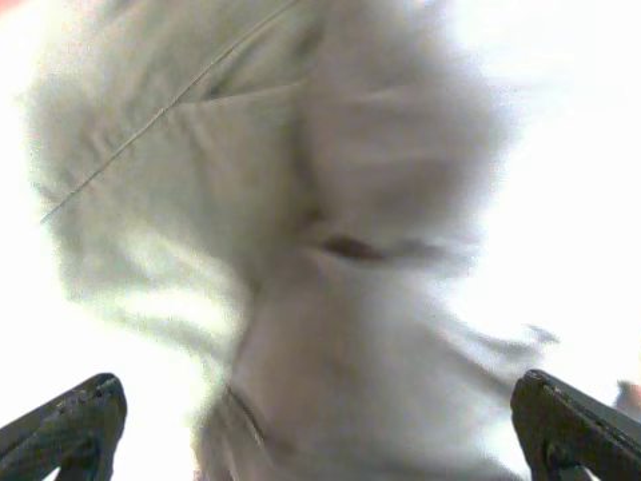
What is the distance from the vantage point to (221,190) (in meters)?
0.176

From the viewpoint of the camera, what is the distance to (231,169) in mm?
175

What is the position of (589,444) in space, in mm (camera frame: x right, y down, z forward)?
(44, 33, 70)

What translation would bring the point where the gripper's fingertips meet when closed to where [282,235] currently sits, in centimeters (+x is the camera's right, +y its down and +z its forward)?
(-1.6, -3.6, 9.1)

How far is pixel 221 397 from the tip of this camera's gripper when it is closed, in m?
0.109

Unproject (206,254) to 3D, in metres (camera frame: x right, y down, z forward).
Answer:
(-0.047, 0.006, 0.180)

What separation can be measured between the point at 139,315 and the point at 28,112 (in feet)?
0.276

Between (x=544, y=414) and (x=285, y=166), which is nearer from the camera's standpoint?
(x=544, y=414)

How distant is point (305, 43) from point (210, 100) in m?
0.045

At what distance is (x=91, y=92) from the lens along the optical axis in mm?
157

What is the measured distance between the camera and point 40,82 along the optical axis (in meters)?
0.155

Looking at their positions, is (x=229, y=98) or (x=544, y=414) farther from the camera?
(x=229, y=98)

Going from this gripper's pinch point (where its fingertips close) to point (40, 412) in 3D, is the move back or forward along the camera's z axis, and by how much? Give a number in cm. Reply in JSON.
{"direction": "back", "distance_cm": 2.3}

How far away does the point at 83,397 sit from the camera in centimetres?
8.0

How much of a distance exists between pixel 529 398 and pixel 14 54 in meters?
0.192

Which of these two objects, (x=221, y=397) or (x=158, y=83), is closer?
(x=158, y=83)

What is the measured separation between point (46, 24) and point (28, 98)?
1.05 inches

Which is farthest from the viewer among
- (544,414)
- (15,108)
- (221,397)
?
(221,397)

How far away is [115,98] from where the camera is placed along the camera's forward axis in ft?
0.521

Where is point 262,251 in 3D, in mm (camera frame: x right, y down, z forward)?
(-25, 5, 187)

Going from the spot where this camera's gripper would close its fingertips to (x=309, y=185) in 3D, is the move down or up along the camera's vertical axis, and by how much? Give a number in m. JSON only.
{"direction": "up", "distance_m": 0.057}

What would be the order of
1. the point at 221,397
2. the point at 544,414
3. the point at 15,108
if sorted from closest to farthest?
the point at 544,414 → the point at 15,108 → the point at 221,397

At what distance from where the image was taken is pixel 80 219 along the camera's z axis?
16.1 cm

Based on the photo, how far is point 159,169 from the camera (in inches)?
6.57

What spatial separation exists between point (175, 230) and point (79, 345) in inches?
2.28

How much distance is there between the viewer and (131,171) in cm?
16.4
